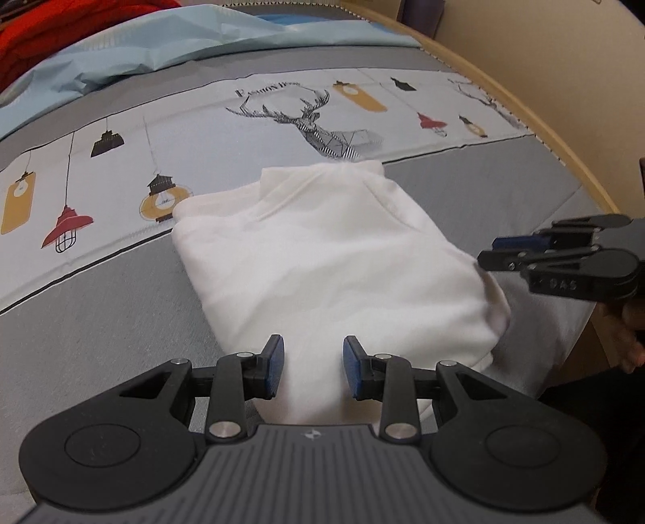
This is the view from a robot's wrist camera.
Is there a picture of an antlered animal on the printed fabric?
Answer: Yes, there is.
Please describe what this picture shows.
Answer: A folded white cloth item lies on a grey surface crossed by a white printed strip, with a black two-fingered gripper in the foreground, another black gripper at the right, and light blue and red fabrics at the upper left.
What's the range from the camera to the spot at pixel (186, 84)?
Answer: 44.9 cm.
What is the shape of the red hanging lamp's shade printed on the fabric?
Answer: The shade is roughly conical, flaring outward towards the bottom.
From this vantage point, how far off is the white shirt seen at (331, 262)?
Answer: 22.9 cm.
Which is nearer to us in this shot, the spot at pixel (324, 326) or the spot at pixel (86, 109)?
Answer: The spot at pixel (324, 326).
